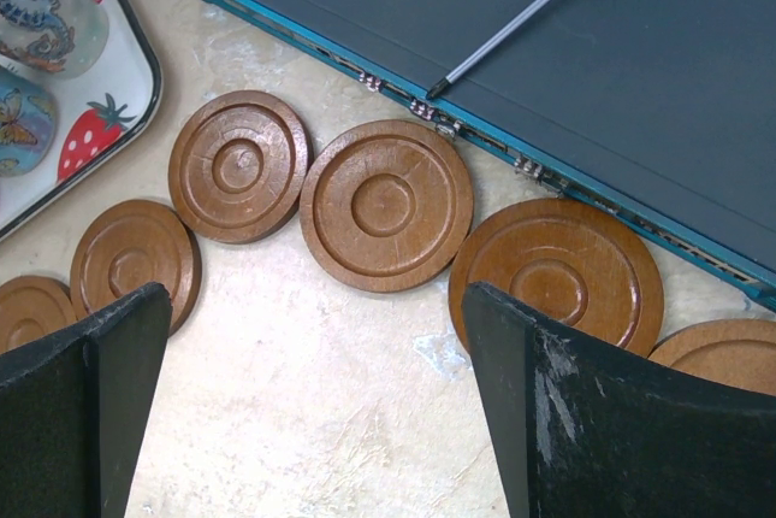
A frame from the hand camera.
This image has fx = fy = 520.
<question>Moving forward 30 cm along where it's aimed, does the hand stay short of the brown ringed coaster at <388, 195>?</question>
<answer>No.</answer>
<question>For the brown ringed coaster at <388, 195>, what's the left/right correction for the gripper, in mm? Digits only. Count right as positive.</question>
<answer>44</answer>
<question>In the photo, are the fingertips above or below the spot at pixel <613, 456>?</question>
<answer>Above.</answer>
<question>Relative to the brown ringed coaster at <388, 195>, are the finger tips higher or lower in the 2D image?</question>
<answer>Lower.</answer>
